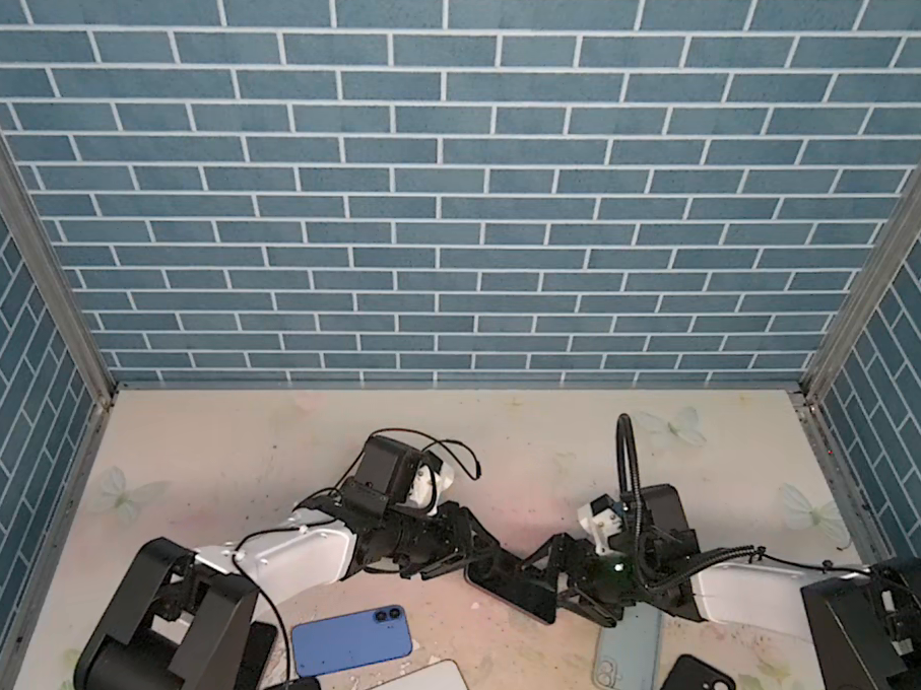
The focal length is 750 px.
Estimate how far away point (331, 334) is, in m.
1.191
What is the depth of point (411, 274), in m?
1.101
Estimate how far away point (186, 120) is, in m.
0.928
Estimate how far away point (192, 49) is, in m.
0.860
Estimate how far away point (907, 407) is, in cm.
105.0
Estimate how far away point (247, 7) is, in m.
0.830
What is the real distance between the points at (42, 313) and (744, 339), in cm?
108.1
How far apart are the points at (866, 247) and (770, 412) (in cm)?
28.3
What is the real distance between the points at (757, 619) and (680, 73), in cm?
64.0
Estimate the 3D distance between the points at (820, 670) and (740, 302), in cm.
74.8
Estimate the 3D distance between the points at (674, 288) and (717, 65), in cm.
32.3
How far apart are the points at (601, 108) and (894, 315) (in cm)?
53.2
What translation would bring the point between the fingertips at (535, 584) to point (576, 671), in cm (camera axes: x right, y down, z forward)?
4.6, 10.2, -3.3
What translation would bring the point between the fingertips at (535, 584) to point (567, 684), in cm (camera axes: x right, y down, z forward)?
3.2, 11.4, -4.6
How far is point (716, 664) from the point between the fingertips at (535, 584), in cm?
24.3
